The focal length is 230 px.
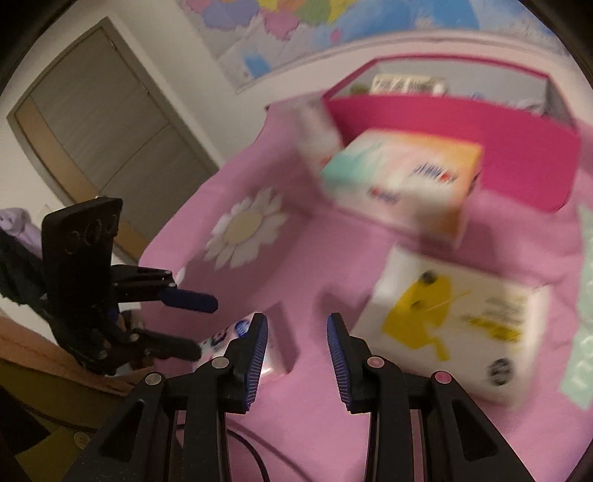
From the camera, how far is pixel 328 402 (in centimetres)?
12.7

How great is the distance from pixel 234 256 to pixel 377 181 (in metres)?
0.18

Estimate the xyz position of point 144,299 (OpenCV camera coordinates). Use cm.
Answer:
(-14.5, 3.6, 17.9)

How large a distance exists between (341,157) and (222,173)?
390 mm

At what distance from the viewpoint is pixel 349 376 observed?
72mm

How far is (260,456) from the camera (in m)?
0.12

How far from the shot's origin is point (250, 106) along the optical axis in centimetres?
66.6

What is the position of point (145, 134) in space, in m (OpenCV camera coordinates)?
(-0.914, -0.762, 0.991)

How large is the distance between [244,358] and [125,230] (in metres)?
1.49

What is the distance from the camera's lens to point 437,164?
0.13m

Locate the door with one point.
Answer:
(107, 125)

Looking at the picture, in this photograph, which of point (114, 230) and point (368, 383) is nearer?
point (368, 383)

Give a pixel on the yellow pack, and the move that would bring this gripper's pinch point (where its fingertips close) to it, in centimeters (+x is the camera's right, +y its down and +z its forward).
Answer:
(456, 323), offset (9.4, 0.0, -2.0)

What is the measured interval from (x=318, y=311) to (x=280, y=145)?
1.234ft

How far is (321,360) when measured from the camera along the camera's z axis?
14.8 centimetres

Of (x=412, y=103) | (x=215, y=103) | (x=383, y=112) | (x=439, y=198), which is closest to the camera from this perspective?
(x=439, y=198)

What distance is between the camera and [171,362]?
0.21m

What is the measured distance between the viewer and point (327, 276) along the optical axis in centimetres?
18.8

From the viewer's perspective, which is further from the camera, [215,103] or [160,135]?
[160,135]
